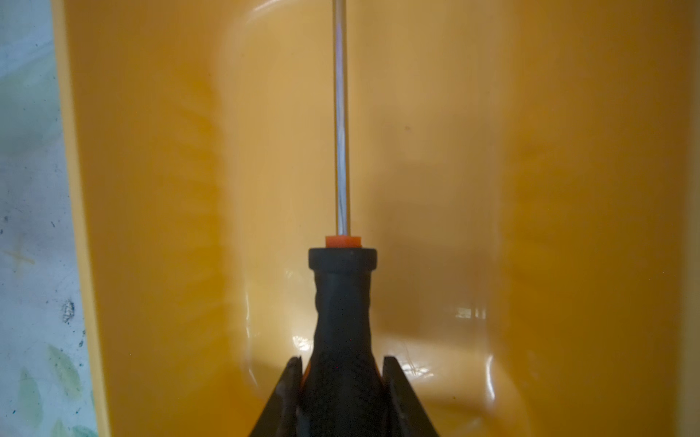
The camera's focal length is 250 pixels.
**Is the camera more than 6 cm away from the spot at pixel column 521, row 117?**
Yep.

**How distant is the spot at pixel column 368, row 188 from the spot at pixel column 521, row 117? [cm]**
approx 6.9 cm

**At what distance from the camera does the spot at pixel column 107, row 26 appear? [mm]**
I'd say 85 mm.

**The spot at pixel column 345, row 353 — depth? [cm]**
Depth: 7.7 cm.

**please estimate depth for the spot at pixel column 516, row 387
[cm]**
Approximately 10.7 cm.

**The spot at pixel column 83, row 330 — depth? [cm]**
Close to 18.2 cm.

